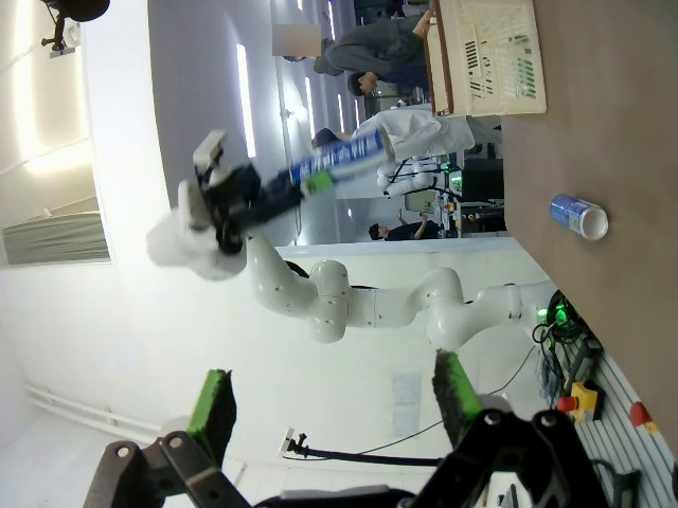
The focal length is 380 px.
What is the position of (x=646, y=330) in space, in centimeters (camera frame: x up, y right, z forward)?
(-8.6, 37.8, 35.4)

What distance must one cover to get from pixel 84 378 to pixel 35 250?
126.2cm

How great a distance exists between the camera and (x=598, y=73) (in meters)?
0.408

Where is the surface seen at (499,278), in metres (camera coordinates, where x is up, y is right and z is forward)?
(-0.096, 0.864, 1.934)

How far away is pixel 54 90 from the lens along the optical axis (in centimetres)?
247.0

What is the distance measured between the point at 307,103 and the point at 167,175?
2.916 m

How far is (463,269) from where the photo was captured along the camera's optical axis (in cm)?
195.1

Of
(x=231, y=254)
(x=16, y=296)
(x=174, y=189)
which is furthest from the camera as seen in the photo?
(x=16, y=296)

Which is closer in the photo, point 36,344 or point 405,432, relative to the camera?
point 405,432

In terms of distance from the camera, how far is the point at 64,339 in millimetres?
2773

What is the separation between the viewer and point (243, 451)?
2802 mm

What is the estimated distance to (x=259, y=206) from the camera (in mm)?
508

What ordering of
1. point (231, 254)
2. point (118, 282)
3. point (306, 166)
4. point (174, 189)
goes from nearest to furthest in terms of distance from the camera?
point (306, 166) < point (231, 254) < point (174, 189) < point (118, 282)

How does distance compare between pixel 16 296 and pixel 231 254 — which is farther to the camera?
pixel 16 296

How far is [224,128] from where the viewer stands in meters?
2.819

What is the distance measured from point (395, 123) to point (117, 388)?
10.020 ft

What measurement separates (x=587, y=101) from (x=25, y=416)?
203.76 inches

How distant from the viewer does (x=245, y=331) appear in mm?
2327

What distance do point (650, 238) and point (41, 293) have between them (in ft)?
12.491

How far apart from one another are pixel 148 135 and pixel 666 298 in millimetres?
2397

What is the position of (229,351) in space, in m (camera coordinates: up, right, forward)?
(-0.602, -0.729, 2.407)

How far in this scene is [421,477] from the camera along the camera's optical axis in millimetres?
2466
